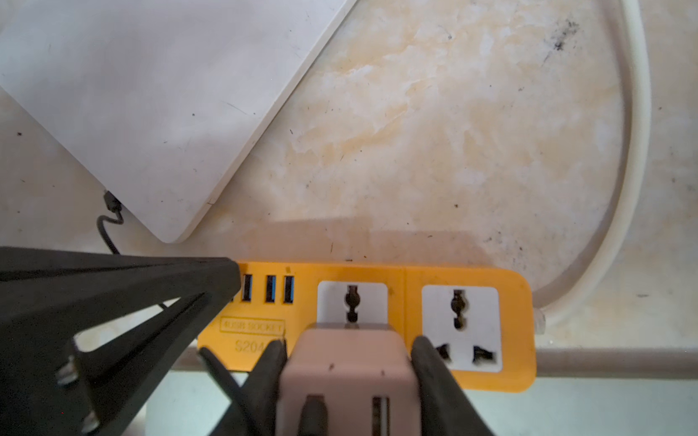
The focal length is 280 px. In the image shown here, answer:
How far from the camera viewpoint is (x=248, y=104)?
0.17 meters

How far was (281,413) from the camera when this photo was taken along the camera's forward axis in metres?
0.07

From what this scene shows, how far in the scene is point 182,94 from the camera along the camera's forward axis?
17.7cm

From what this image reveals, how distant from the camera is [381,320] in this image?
13.5cm

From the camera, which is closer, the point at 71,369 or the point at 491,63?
the point at 71,369

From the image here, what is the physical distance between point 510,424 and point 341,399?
10.8 cm

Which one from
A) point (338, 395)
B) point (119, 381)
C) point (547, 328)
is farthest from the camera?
point (547, 328)

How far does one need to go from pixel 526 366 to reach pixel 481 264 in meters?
0.05

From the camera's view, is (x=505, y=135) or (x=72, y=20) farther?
(x=72, y=20)

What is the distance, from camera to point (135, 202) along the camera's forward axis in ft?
0.57

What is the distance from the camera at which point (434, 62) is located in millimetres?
175

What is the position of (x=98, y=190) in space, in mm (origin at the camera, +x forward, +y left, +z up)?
(194, 175, 18)

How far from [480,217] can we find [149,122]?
214 mm

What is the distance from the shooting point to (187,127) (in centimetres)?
17.5

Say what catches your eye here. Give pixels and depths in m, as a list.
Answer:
- pink charger (346, 374): 0.082 m
- white laptop (148, 65): 0.183 m
- orange power strip (404, 300): 0.135 m

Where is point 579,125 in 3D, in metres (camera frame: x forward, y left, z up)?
(0.162, -0.133, 0.050)

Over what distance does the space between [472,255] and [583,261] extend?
0.06 meters

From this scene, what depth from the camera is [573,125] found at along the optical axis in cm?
16.3
